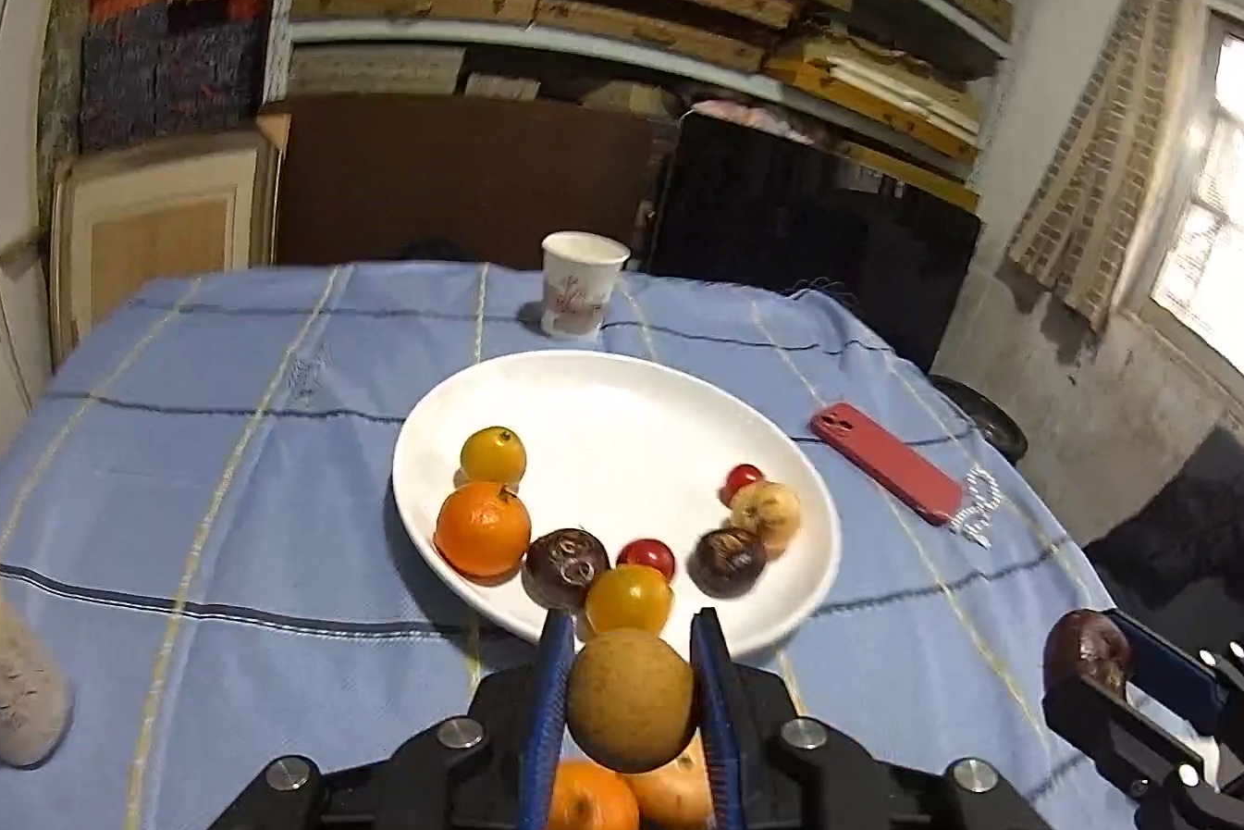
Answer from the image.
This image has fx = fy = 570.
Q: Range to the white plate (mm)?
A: 384
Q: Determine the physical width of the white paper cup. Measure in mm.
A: 60
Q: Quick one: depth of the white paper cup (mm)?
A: 435
